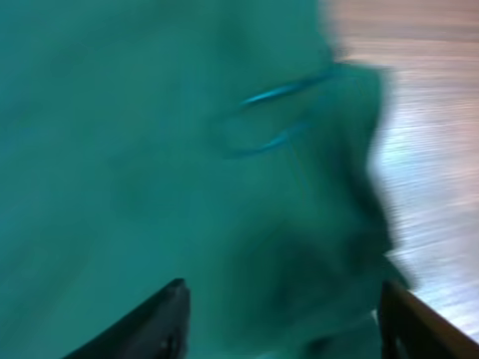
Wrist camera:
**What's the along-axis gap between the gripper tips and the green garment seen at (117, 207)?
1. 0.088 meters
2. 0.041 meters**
1

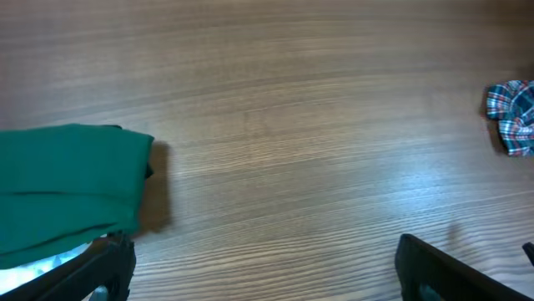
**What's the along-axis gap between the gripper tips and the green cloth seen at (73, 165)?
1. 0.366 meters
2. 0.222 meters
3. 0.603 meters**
2

